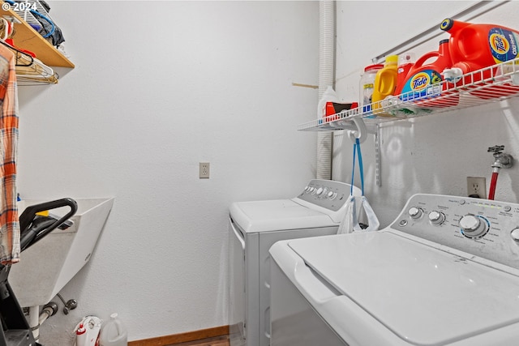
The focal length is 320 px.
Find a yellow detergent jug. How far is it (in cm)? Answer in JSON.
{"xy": [385, 81], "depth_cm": 140.5}
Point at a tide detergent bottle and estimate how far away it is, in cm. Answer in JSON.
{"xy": [429, 80], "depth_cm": 114.4}
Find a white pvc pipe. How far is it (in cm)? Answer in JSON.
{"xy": [34, 321], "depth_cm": 156.4}
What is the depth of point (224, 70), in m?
2.150
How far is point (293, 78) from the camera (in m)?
2.302
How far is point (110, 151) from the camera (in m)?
1.964
